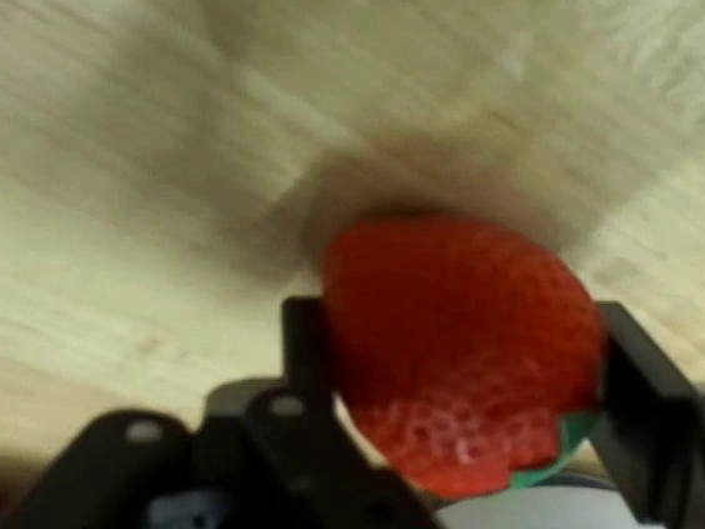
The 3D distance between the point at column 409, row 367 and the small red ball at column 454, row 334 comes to 0.3 inches.
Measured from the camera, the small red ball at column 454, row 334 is 5.6 inches away.
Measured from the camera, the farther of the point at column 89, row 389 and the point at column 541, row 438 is the point at column 89, row 389.
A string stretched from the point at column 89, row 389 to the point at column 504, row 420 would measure 4.1 inches.
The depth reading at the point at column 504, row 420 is 5.5 inches.
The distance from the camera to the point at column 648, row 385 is 5.5 inches.
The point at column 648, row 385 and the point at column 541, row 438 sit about 0.7 inches from each other.
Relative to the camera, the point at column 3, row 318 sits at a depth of 7.1 inches.
